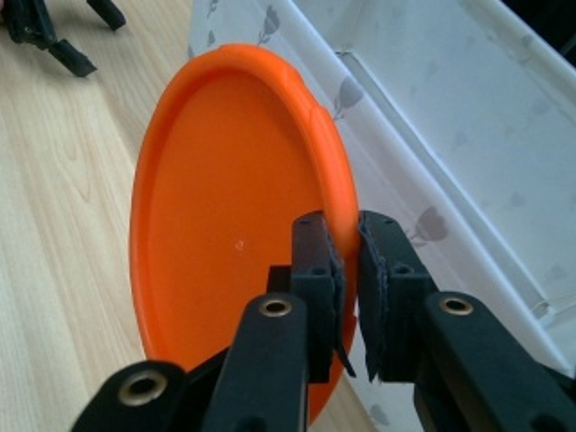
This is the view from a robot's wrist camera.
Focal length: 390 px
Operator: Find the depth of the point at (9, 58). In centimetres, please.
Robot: Approximately 42.0 cm
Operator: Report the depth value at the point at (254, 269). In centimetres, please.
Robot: Approximately 18.0 cm
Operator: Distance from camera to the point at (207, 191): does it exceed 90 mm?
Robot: Yes
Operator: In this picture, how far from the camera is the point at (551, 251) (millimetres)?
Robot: Approximately 421 mm
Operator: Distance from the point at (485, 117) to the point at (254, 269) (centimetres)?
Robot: Approximately 39.0 cm
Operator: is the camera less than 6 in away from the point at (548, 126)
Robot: No
